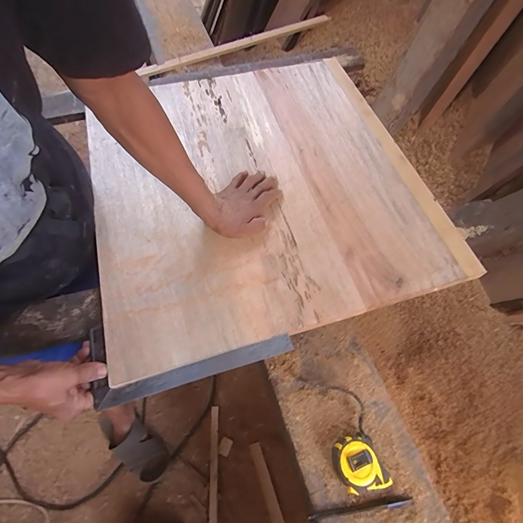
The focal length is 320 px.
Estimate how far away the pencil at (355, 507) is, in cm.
45.2
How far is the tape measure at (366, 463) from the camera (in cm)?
46.1
